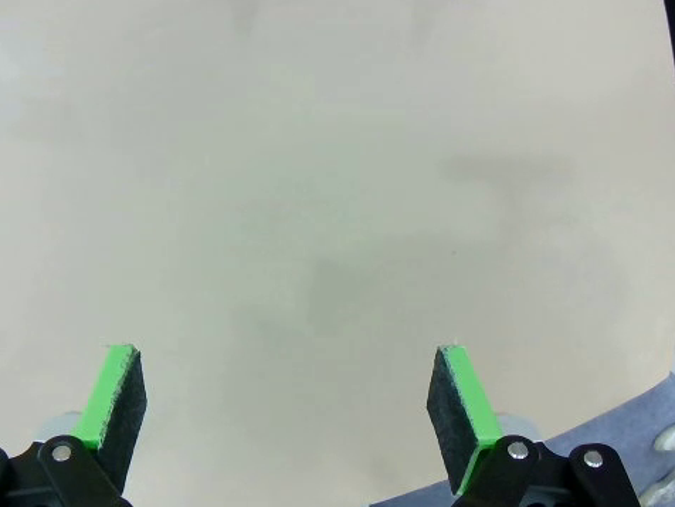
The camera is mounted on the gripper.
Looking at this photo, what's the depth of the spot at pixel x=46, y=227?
10.5 inches.
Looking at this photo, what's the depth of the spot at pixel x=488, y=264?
12.8 inches.
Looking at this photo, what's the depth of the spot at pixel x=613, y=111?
12.2 inches.
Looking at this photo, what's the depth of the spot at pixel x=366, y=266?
12.2 inches.
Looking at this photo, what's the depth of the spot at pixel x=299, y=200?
11.5 inches.
